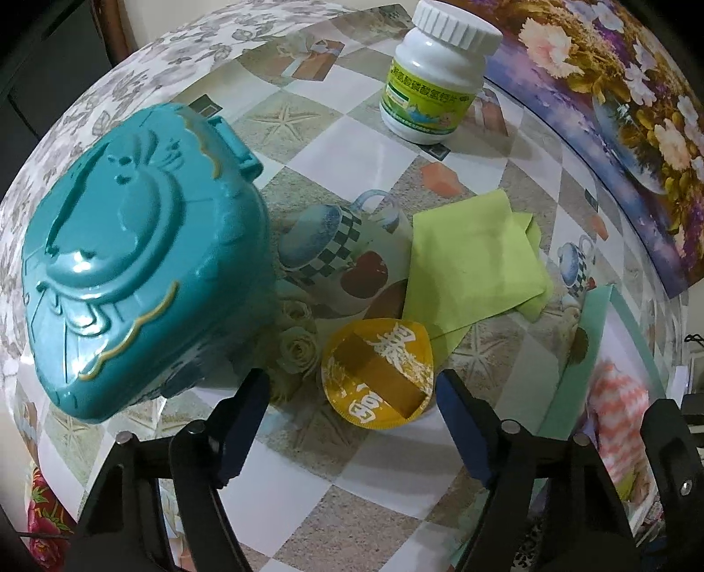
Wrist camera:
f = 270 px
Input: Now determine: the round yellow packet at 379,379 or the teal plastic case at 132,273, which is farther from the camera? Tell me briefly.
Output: The round yellow packet.
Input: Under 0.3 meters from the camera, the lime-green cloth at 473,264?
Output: yes
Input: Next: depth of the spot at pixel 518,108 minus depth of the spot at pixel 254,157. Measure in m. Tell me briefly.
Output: The gap is 0.150 meters.
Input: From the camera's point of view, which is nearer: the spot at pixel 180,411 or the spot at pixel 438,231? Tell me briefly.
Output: Going with the spot at pixel 180,411.
